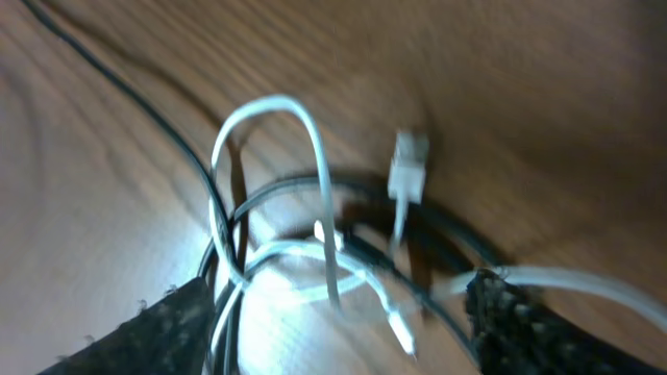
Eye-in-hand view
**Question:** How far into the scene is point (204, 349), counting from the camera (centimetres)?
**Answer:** 9.2 cm

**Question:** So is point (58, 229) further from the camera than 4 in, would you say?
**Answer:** yes

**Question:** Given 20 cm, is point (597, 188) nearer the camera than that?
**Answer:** yes

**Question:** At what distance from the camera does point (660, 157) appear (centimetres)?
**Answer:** 13.0 cm

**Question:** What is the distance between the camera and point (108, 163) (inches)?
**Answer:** 7.3 in

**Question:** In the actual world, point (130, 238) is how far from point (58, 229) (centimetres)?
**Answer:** 5.0 cm

